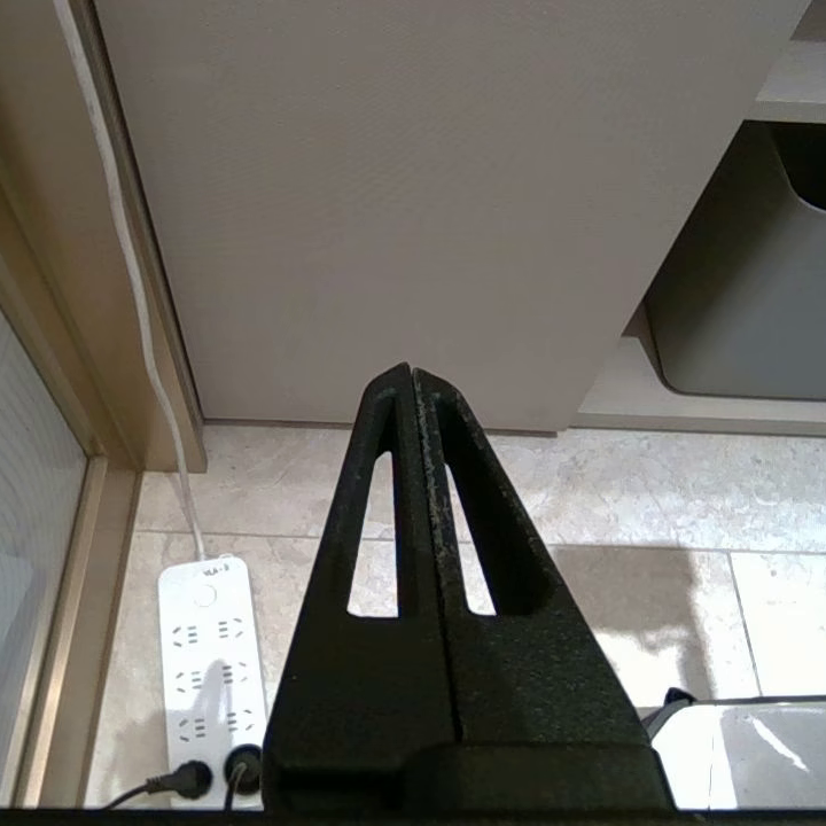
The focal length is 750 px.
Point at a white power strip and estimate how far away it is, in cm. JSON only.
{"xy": [205, 604], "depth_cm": 72.7}
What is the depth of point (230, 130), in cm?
48.7
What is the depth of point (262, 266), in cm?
60.7
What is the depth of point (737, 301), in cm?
69.5
